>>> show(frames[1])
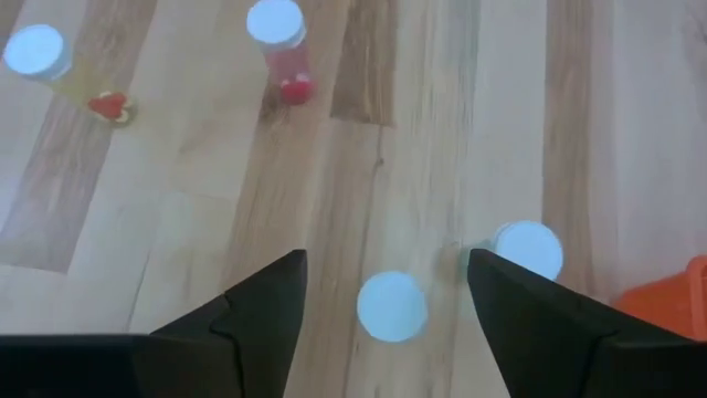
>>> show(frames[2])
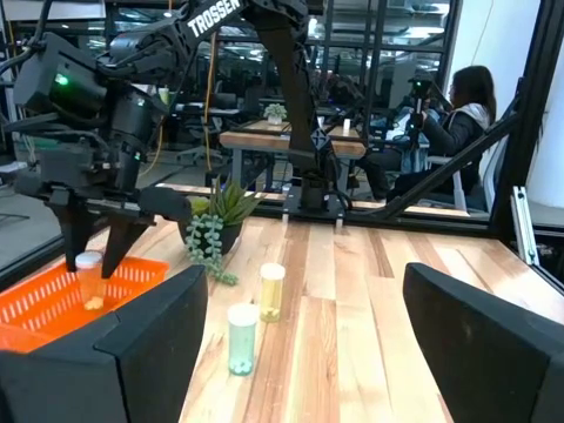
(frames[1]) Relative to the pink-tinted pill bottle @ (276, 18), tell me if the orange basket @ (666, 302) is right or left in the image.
right
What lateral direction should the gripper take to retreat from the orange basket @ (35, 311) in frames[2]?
right
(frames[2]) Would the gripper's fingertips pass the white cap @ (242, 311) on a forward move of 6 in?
No.
